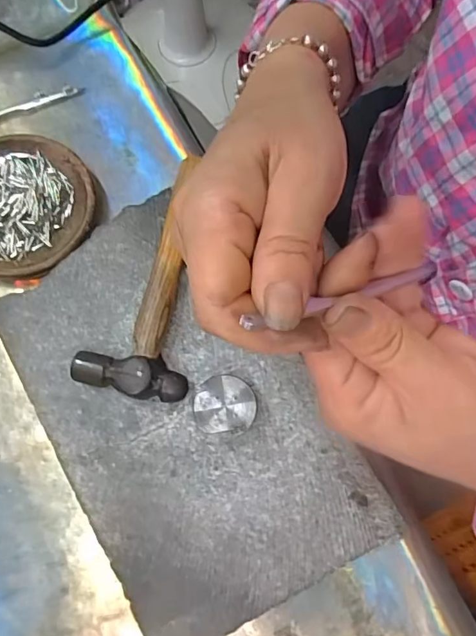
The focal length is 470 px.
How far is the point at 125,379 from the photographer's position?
0.258 meters

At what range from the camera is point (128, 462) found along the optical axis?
0.263 metres

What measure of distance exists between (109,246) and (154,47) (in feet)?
2.613

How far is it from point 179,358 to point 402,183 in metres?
0.172

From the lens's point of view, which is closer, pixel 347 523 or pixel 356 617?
pixel 347 523

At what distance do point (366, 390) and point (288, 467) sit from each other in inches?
3.75

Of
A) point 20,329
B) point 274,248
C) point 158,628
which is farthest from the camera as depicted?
point 20,329

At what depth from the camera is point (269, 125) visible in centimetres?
17.7

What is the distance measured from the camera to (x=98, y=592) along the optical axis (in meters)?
0.294

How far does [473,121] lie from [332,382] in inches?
5.58

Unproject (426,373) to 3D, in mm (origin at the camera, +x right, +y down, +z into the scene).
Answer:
(70, 21, 181)

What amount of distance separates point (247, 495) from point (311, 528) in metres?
0.039

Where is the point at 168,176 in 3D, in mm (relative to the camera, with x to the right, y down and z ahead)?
(-56, -110, 373)

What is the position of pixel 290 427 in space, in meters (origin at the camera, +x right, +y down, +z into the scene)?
(0.030, 0.065, 0.274)

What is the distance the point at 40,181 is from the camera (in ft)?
1.179

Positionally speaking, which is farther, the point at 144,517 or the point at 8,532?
the point at 8,532

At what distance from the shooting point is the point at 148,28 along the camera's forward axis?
930mm

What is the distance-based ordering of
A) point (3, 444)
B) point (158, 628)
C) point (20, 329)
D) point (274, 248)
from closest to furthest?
point (274, 248)
point (158, 628)
point (20, 329)
point (3, 444)

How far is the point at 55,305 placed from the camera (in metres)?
0.287

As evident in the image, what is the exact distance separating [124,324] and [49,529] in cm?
15.0

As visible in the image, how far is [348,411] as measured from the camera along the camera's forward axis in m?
0.196

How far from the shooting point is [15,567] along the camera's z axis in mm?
294

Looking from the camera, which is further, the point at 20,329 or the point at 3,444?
the point at 3,444
